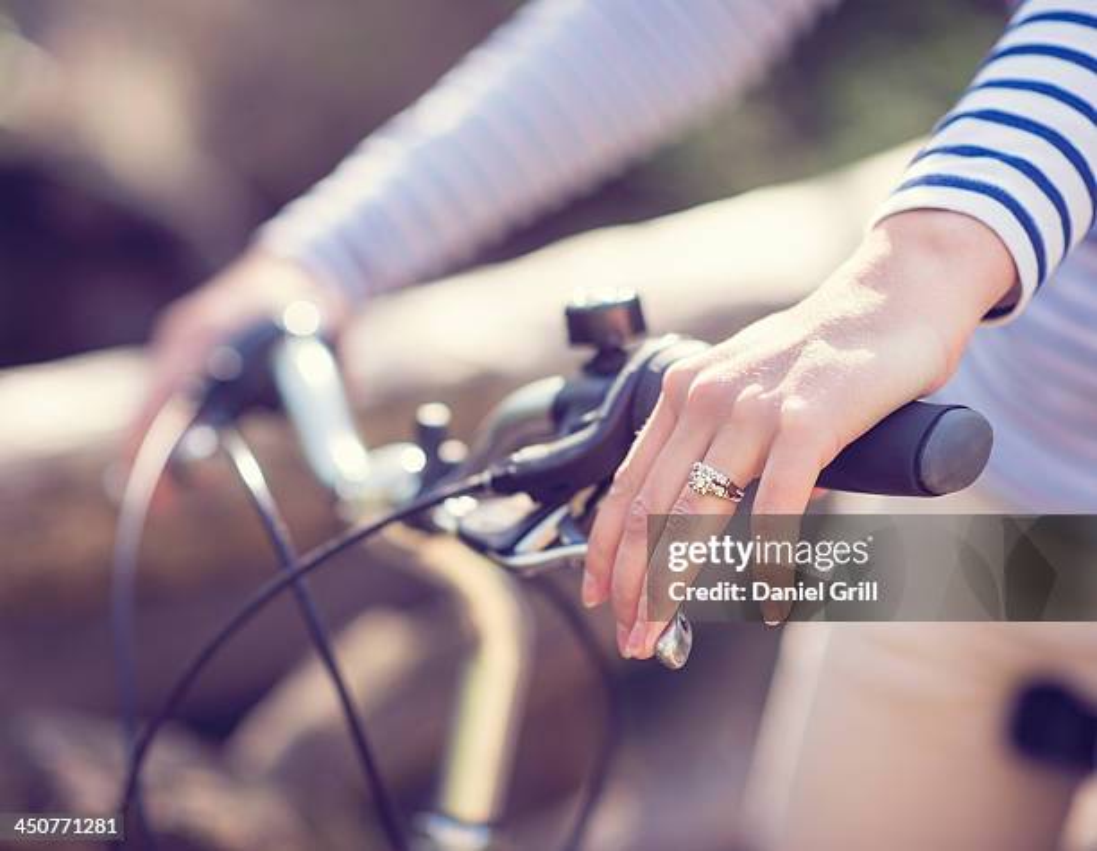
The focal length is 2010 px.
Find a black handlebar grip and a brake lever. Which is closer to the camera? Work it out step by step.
Black handlebar grip: pixel (884, 446), depth ≈ 62.7 cm
Brake lever: pixel (565, 550), depth ≈ 71.4 cm
Compare the depths: 62.7 < 71.4
Closer: black handlebar grip
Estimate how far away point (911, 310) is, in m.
0.64
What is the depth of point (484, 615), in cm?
93.6
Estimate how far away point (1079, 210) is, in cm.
67.9
